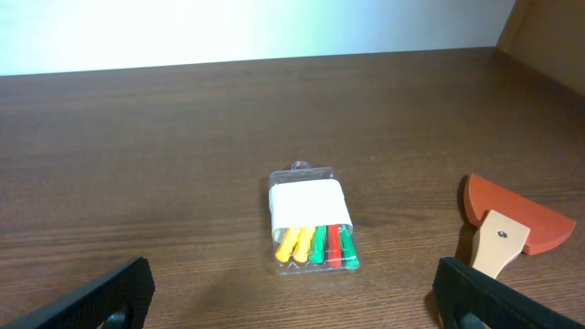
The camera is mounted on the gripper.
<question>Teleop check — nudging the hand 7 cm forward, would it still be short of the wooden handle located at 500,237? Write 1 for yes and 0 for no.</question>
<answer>1</answer>
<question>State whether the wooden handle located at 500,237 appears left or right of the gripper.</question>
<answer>Right</answer>
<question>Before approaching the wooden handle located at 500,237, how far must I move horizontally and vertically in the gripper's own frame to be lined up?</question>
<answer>Right: 18.4 cm / down: 9.5 cm</answer>
